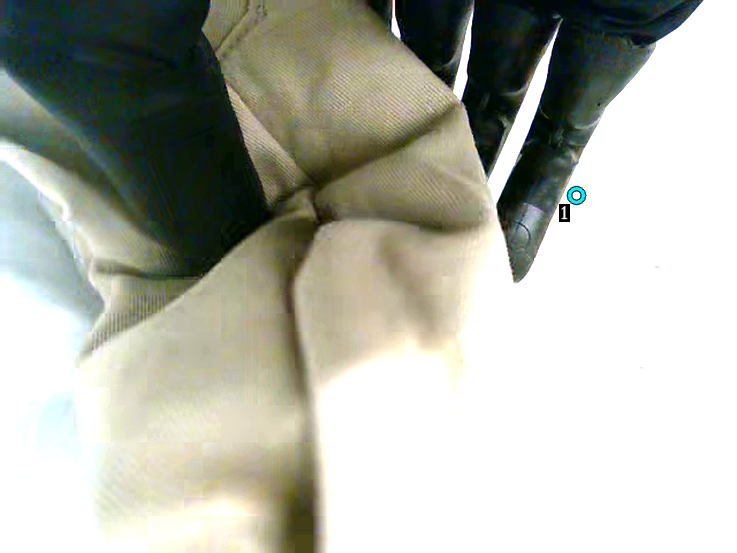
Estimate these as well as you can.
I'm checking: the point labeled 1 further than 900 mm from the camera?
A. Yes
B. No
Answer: B
